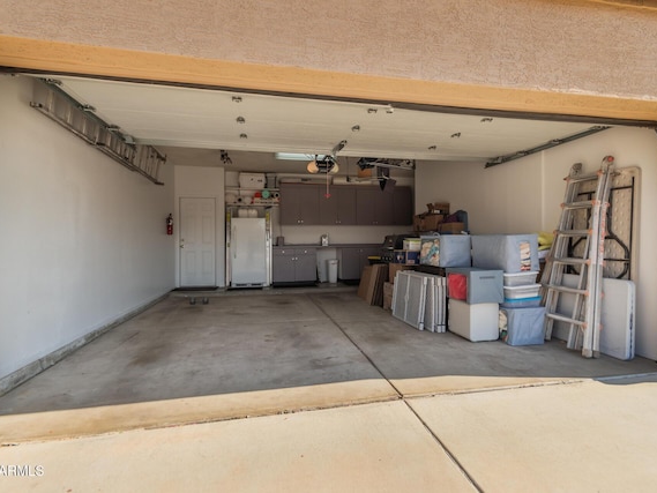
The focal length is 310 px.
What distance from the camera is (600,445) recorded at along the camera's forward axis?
166cm

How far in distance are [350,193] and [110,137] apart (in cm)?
538

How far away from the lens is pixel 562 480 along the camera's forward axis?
1.41 meters

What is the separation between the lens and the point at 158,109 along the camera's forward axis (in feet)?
9.41

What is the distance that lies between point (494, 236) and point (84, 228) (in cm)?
458

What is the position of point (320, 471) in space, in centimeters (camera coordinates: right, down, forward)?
(-4, 107, 149)

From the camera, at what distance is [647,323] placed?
9.62 ft

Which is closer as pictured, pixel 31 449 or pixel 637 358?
pixel 31 449

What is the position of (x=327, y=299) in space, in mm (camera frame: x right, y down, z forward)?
(-20, 1017, 6016)

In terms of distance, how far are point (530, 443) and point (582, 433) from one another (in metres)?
0.36

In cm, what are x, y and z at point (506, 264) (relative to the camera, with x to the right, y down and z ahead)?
(200, 21, 351)

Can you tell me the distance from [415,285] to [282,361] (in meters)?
2.14

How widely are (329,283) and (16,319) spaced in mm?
5921

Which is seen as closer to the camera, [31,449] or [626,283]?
[31,449]

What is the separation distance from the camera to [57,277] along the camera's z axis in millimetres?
2911

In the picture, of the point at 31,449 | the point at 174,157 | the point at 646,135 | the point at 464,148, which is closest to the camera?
the point at 31,449

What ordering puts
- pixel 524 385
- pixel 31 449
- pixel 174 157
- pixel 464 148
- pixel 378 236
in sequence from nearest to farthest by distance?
pixel 31 449, pixel 524 385, pixel 464 148, pixel 174 157, pixel 378 236

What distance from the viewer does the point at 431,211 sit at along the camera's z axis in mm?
6083

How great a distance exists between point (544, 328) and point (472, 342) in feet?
2.78

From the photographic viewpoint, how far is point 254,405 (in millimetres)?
2095

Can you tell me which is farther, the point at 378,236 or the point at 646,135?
the point at 378,236

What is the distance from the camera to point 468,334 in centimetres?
347

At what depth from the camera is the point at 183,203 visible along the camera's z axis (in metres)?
7.28
